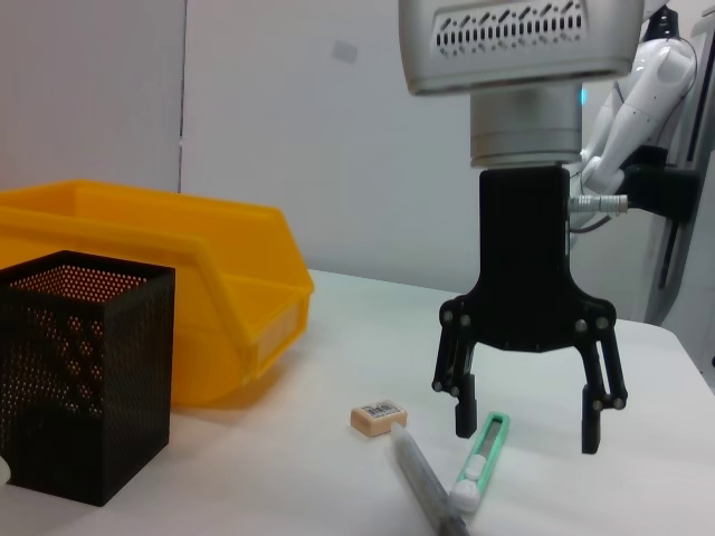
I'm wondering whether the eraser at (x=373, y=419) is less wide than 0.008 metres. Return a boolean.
false
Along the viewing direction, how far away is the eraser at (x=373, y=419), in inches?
approx. 17.5 inches
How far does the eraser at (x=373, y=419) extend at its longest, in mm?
approx. 37 millimetres
